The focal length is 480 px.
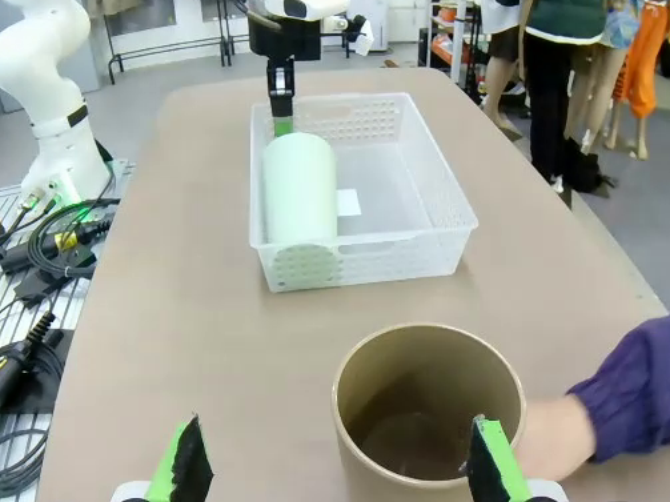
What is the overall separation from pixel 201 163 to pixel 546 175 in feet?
5.85

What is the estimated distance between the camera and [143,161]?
27.99 inches

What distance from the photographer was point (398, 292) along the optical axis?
0.48 metres

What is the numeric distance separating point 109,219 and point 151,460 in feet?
1.95

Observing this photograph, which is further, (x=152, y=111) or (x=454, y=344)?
(x=152, y=111)

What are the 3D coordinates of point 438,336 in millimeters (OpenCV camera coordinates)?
(51, 41, 231)

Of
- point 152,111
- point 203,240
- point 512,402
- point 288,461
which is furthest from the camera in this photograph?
point 152,111

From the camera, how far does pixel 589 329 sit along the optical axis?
1.409 ft

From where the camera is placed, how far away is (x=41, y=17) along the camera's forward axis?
65.5 centimetres

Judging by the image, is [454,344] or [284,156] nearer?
[454,344]

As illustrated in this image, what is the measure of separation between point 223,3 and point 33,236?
11.133ft

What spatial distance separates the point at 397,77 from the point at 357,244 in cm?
64.4

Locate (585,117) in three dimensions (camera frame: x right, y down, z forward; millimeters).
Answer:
(1201, -659, 2069)

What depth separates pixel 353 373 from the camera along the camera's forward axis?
0.23 meters

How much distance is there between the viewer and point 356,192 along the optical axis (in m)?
0.61

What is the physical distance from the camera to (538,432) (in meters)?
0.28

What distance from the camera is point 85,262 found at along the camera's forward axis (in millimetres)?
737
